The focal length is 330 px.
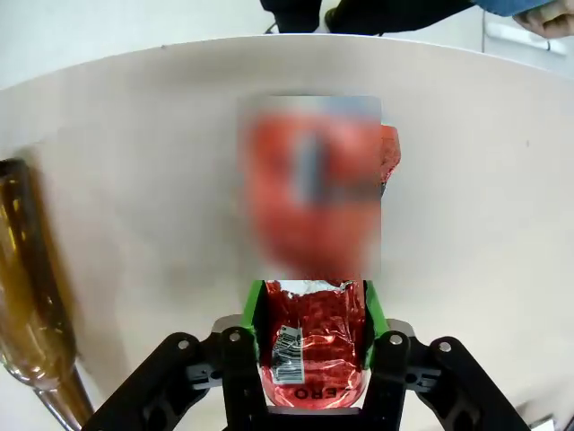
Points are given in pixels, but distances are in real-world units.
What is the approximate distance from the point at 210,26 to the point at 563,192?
3.080ft

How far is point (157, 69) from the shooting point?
12.9 centimetres

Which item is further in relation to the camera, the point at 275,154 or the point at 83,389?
the point at 83,389

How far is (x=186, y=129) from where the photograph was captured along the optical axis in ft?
0.453

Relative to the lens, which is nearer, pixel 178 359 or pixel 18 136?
pixel 178 359

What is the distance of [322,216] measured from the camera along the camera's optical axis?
108 mm

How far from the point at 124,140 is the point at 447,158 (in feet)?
0.514

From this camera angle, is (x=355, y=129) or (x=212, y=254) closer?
(x=355, y=129)

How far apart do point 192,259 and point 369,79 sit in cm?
12.0

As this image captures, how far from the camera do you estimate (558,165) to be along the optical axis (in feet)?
0.487

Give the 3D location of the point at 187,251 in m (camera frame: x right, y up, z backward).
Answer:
(-0.049, -0.015, -0.155)

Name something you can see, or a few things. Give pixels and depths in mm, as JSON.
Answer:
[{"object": "red can", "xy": [312, 336], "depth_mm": 121}]

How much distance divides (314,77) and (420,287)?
12.1 centimetres

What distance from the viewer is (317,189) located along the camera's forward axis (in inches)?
4.12

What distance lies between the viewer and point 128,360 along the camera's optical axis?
0.573 ft

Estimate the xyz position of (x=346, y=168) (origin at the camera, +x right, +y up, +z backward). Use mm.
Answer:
(19, 17, -104)

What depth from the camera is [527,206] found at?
15.5 cm

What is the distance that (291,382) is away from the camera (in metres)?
0.126
